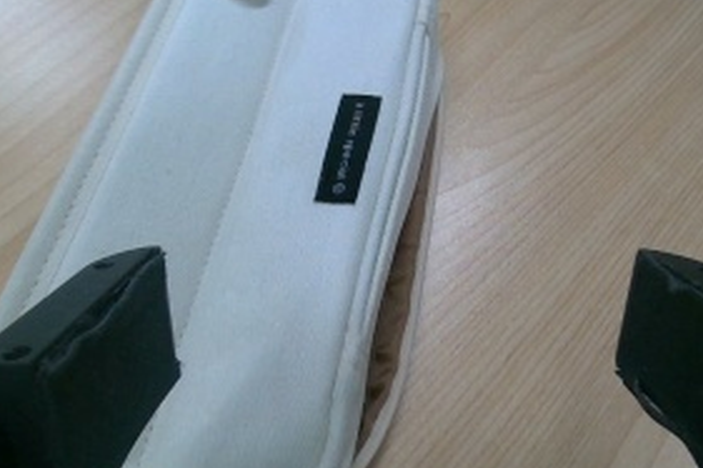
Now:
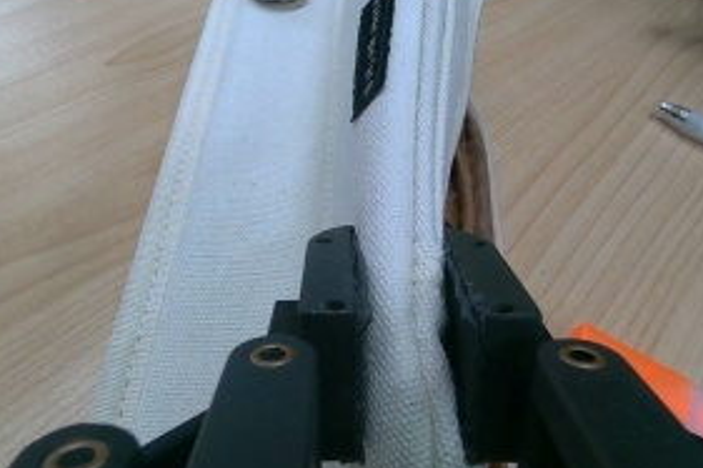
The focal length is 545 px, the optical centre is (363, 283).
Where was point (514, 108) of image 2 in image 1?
[655, 208]
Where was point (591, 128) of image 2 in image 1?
out of view
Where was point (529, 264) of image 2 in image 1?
hidden
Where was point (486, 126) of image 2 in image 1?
[625, 242]
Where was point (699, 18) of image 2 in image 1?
out of view
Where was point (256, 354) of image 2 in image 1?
on the gripper
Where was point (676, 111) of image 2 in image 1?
out of view
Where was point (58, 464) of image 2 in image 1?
on the gripper
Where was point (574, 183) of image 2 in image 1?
out of view
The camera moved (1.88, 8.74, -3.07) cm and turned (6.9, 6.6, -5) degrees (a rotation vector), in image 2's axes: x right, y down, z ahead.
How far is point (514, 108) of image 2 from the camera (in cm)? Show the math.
In image 1: (655, 208)
Lens distortion: small
Without the rotation = (655, 208) rotated by (-6.9, -6.6, 5) degrees = (579, 298)
Shift in y = 298 - 108 = 190 px
Pixels from centre = 298 - 283 = 15 px
Depth = (focal length * move down - pixels from centre * move ahead) / shift = (545 * 8.74 - 15 * (-3.07)) / 190 = (4763.3 - (-46.05)) / 190 = 4809.35 / 190 = 25.3 cm
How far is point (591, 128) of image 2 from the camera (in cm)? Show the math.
In image 1: out of view, so can't triangulate
Depth by eye ≈ 25.7 cm
